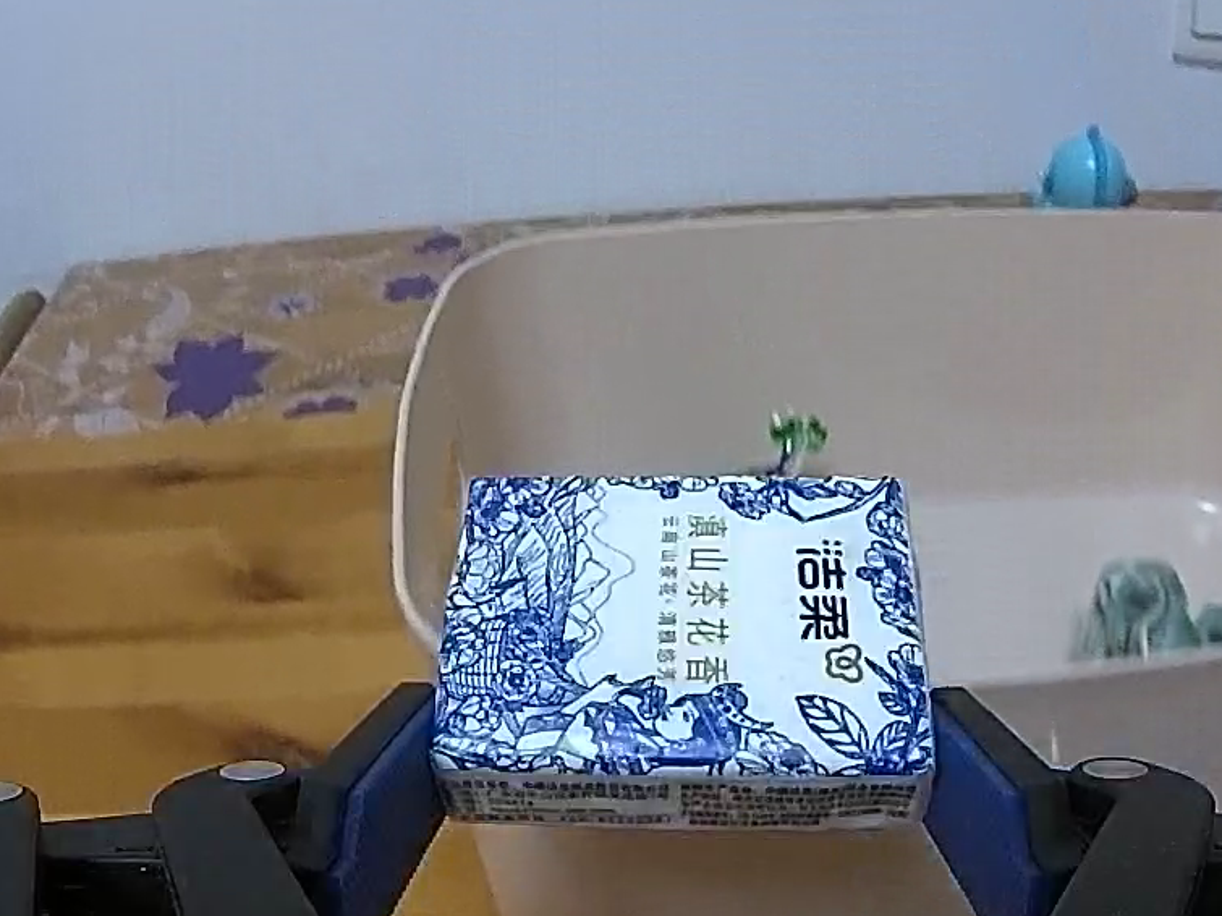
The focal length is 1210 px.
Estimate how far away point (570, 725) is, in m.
0.139
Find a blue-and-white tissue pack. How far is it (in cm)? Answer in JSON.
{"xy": [649, 646], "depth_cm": 14.5}
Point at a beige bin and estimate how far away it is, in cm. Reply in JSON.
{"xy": [1080, 390], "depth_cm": 41.4}
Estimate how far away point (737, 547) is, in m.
0.154
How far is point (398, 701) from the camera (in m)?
0.140
